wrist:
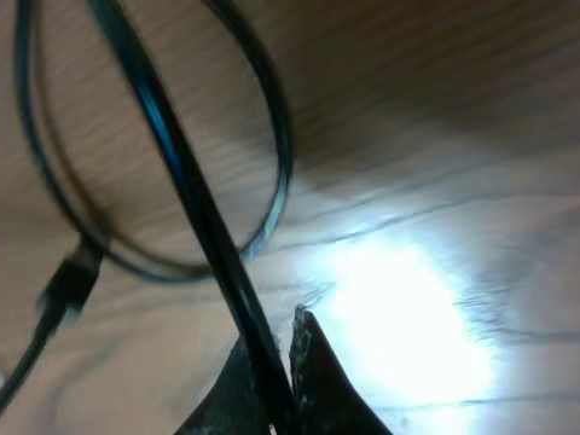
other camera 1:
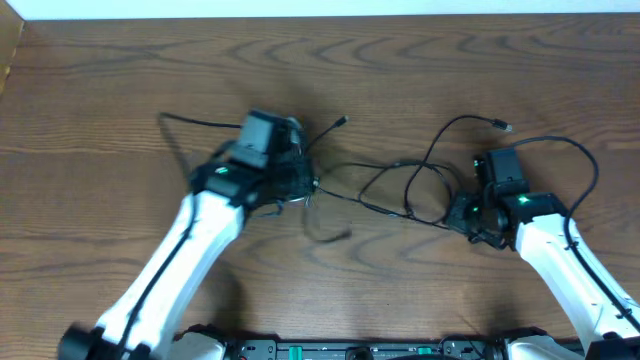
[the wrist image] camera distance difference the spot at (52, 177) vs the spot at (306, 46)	0.04 meters
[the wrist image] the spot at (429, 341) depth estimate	0.14 meters
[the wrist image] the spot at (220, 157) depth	0.14 meters
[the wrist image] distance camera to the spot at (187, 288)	0.16 meters
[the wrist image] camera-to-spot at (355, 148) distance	0.13 meters
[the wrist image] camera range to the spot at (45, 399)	0.20 meters
